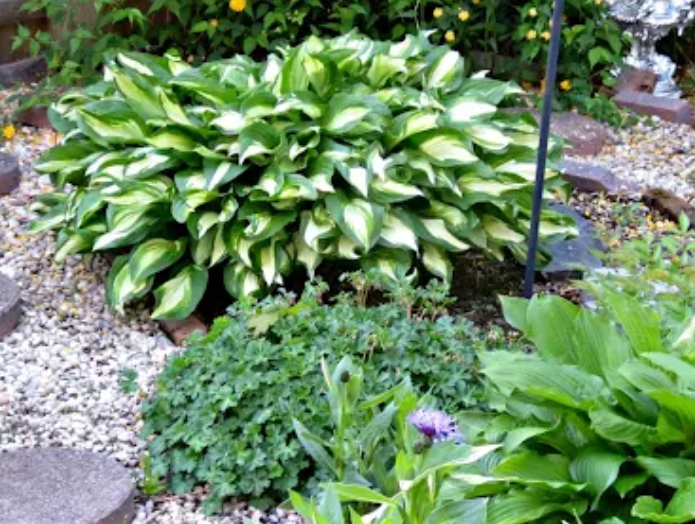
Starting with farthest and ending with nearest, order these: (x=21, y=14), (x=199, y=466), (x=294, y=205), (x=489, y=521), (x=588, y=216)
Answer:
(x=21, y=14), (x=588, y=216), (x=294, y=205), (x=199, y=466), (x=489, y=521)

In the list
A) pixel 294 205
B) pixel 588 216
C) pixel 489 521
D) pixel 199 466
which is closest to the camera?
pixel 489 521

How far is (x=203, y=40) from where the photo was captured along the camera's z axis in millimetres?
6245

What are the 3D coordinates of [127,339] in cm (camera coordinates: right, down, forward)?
(-61, 22, 399)

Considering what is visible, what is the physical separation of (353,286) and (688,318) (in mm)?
1217

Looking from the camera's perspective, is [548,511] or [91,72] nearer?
[548,511]

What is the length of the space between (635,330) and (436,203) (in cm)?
119

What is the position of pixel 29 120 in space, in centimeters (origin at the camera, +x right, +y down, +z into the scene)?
(-124, -56, 559)

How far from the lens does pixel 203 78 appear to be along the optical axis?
4274 millimetres

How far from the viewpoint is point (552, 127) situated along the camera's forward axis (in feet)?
18.5

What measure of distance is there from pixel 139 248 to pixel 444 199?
2.89 ft

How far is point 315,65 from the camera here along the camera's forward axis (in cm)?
411

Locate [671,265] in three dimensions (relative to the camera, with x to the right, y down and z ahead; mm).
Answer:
(793, 9, 3463)

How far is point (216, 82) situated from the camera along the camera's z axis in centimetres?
429

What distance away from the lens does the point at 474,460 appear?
8.87 feet

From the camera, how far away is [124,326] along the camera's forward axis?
4.06 m

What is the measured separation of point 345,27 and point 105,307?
2151mm

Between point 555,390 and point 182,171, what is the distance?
5.44 feet

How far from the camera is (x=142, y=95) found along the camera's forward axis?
421 centimetres

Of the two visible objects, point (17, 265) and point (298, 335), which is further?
point (17, 265)

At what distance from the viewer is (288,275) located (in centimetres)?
407

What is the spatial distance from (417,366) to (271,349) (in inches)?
13.7

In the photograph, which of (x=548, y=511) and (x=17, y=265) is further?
(x=17, y=265)
